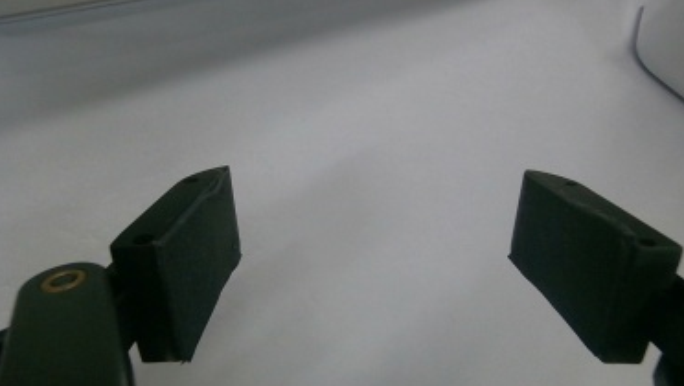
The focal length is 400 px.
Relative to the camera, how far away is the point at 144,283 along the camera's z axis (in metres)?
0.071

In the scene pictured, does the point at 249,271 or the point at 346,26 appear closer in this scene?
the point at 249,271

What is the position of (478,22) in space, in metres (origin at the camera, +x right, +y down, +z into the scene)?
(0.089, -0.110, 0.259)

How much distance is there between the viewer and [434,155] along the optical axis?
196 millimetres

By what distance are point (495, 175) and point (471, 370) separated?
98 mm

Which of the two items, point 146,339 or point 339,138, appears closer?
point 146,339

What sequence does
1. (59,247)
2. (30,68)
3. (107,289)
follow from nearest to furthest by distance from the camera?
(107,289), (59,247), (30,68)

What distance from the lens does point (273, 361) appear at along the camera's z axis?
5.17 inches

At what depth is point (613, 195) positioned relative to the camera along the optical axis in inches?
8.96

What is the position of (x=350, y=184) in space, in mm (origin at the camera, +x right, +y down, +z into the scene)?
(4, -3, 173)

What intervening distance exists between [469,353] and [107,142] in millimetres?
159

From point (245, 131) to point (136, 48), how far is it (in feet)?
0.186

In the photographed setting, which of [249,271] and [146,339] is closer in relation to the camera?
[146,339]

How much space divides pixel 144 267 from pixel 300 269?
83 mm

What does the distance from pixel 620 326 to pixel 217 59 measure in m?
0.173

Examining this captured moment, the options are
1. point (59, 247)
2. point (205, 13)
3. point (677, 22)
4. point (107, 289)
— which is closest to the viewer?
point (107, 289)

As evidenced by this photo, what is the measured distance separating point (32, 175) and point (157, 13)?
89 mm

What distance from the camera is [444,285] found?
6.51 inches

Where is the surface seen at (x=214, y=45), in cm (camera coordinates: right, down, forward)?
(-5.7, -6.6, 18.2)

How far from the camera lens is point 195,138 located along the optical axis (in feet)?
0.521

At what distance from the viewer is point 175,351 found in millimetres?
76

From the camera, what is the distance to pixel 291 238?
0.503ft

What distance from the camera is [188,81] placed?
0.169 meters
